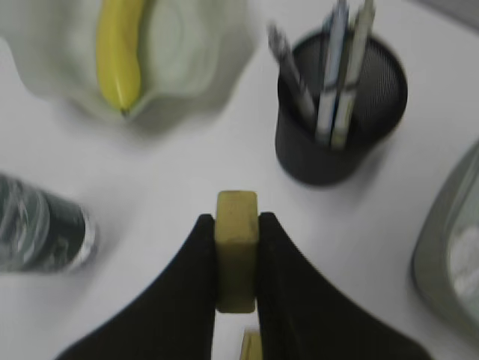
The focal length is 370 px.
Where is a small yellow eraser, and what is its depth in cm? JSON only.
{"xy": [237, 259], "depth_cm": 10.3}
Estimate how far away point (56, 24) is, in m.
0.35
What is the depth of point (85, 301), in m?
0.31
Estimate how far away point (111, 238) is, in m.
0.32
